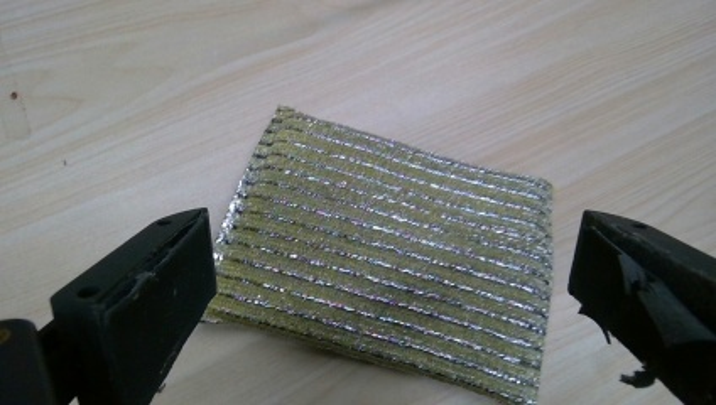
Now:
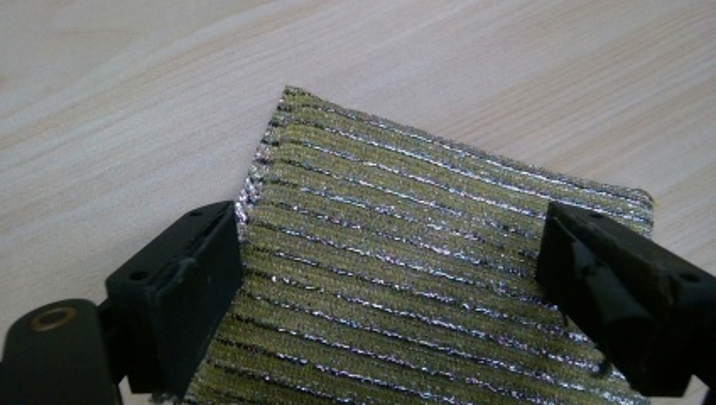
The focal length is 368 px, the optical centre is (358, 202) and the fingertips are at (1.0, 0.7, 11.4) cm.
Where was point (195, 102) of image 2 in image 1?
[214, 116]
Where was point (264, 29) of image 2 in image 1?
[266, 66]
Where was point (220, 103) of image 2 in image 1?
[232, 117]
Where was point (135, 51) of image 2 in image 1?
[173, 81]
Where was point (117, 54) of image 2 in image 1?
[160, 84]
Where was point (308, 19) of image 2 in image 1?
[298, 59]
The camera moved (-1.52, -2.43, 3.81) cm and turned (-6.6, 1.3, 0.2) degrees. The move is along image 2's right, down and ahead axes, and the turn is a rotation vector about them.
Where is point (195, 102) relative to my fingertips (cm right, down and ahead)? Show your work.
Match in image 1: (214, 116)
Lens distortion: small
Corrected for the turn = (214, 116) rotated by (6.6, -1.3, -0.2) degrees = (199, 69)
Disparity in y = 69 − 102 = -33 px
Pixels from centre = 69 − 202 = -133 px
Depth = (focal length × move down − pixels from centre × move ahead) / disparity = (368 × (-2.43) − (-133) × 3.81) / (-33) = (-894.24 − (-506.73)) / (-33) = -387.51 / (-33) = 11.7 cm
Right of the camera = (x − centre x) × depth / focal length = (195 − 358) × 11.7 / 368 = -5.2 cm
Down from the camera = (y − centre y) × depth / focal length = (102 − 202) × 11.7 / 368 = -3.2 cm
Offset = (right, down, depth) − fingertips = (-5.2, -3.2, 11.7) − (1.0, 0.7, 11.4) = (-6.2, -3.9, 0.3) cm
If I closed now, would that point be between the fingertips? no
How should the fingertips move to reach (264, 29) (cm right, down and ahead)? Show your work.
Match in image 1: (266, 66)
Lens distortion: small
Corrected for the turn = (266, 66) rotated by (6.6, -1.3, -0.2) degrees = (251, 15)
Disparity in y = 15 − 29 = -14 px
Pixels from centre = 15 − 202 = -187 px
Depth = (focal length × move down − pixels from centre × move ahead) / disparity = (368 × (-2.43) − (-187) × 3.81) / (-14) = (-894.24 − (-712.47)) / (-14) = -181.77 / (-14) = 13.0 cm
Right of the camera = (x − centre x) × depth / focal length = (264 − 358) × 13.0 / 368 = -3.3 cm
Down from the camera = (y − centre y) × depth / focal length = (29 − 202) × 13.0 / 368 = -6.1 cm
Offset = (right, down, depth) − fingertips = (-3.3, -6.1, 13.0) − (1.0, 0.7, 11.4) = (-4.3, -6.8, 1.6) cm
If I closed now, would that point be between the fingertips? no
